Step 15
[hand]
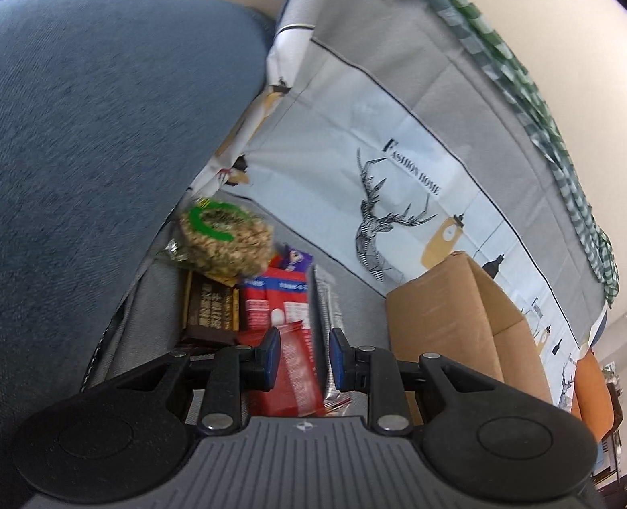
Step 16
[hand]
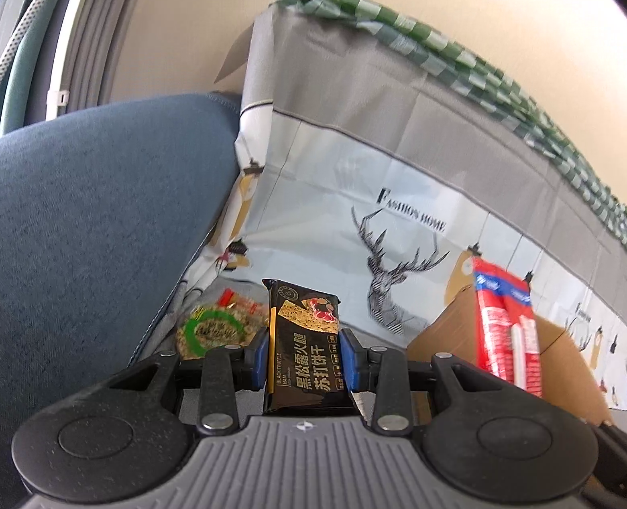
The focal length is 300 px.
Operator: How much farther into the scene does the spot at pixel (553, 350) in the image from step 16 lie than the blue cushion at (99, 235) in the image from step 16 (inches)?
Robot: Roughly 9.5 inches
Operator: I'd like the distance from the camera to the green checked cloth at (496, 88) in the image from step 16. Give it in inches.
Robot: Roughly 15.3 inches
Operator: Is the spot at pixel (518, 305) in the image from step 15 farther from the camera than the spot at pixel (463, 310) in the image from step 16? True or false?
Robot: True
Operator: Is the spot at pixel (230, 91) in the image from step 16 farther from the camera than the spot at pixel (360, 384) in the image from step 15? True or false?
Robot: True
